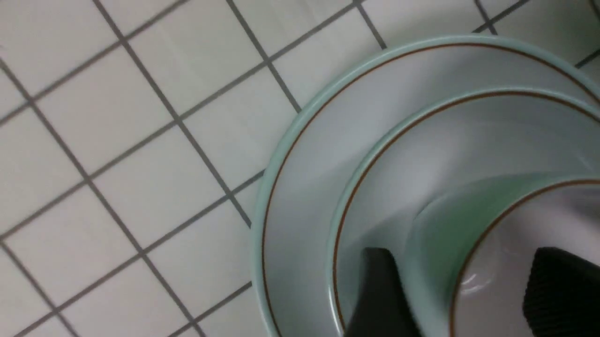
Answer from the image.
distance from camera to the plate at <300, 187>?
18 cm
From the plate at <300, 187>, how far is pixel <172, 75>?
8 cm
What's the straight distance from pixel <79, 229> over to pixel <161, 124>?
6 cm
